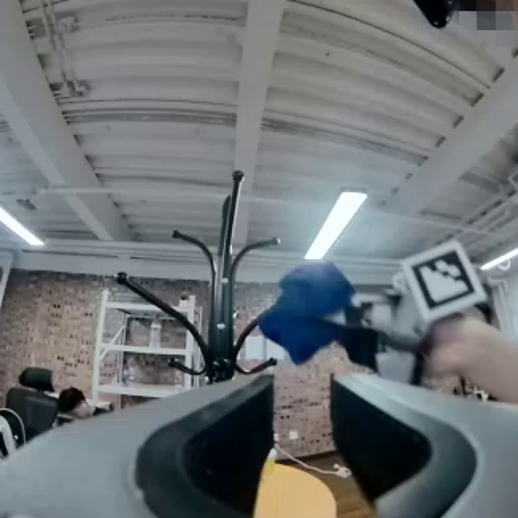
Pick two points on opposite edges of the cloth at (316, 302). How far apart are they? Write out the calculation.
Real size ~ 10.3 cm
Opposite edges: (277, 342), (343, 276)
Size in the image = sqrt((343 - 277)**2 + (342 - 276)**2) = 93 px
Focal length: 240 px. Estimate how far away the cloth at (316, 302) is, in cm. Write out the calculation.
Distance = focal length * real size / size in the image = 240 * 10.3 / 93 = 26.6 cm
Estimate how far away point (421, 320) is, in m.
0.21
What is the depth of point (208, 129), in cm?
158.0
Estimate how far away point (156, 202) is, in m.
2.31
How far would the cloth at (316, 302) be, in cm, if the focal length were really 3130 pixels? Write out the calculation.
Distance = focal length * real size / size in the image = 3130 * 10.3 / 93 = 346.7 cm
